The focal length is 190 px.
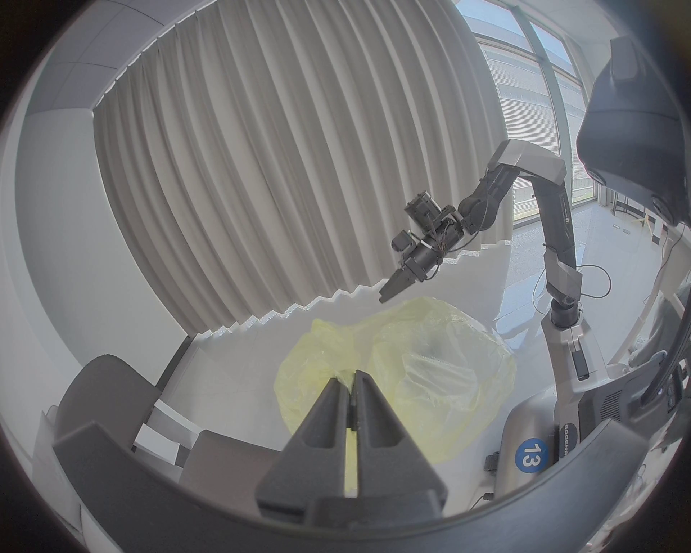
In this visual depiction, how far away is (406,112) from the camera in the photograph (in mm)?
915

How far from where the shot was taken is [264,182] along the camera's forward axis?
115.8 cm

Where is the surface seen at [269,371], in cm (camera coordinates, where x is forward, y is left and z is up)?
(109.1, 50.3, -61.3)

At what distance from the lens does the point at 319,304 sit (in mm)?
1589

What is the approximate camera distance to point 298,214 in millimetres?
1239

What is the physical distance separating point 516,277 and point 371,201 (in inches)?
45.92

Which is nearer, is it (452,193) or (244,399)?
(244,399)

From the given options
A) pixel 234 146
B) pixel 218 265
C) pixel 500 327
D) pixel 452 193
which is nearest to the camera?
pixel 500 327

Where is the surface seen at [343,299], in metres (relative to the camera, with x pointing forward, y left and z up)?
(1.539, 0.023, -0.182)

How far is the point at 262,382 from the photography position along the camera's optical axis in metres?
1.023

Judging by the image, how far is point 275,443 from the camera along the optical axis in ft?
2.200

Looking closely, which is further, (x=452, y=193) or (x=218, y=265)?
(x=218, y=265)

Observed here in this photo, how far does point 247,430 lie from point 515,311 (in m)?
1.622

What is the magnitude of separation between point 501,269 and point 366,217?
109.9 cm

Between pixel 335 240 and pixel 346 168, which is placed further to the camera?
pixel 335 240

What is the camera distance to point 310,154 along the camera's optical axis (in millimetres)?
1057

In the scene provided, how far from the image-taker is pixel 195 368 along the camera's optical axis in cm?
127.9

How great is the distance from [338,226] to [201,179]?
1.110 meters

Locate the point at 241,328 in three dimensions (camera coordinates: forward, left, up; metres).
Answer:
(1.620, 1.007, -0.498)

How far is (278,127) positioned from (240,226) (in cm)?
73.6

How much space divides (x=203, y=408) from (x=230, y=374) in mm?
309

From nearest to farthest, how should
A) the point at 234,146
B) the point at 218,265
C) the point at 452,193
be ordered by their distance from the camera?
the point at 234,146, the point at 452,193, the point at 218,265

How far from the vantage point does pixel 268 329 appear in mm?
1499
